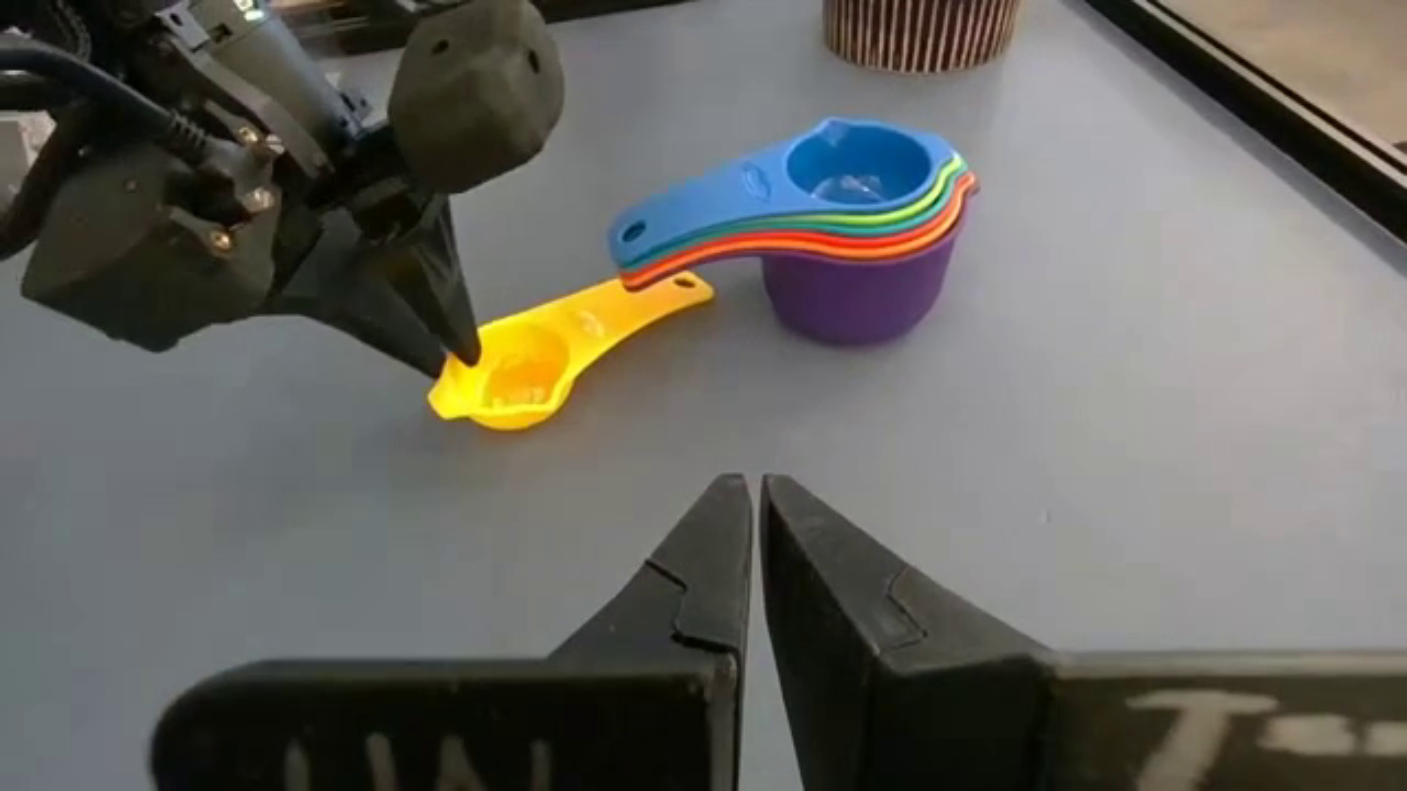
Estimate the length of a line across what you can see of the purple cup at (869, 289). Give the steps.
Real size ≈ 6.8 cm
Opposite edges: (772, 306), (944, 277)
Size in the image = √((944 − 772)² + (306 − 277)²) = 174 px
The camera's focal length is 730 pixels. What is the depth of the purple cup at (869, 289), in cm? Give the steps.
Distance = focal length × real size ÷ size in the image = 730 × 6.8 ÷ 174 = 28.5 cm
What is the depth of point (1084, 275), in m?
0.313
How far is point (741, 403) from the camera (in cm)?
28.4
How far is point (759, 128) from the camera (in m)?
0.424
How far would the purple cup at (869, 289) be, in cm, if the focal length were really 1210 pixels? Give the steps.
Distance = focal length × real size ÷ size in the image = 1210 × 6.8 ÷ 174 = 47.3 cm
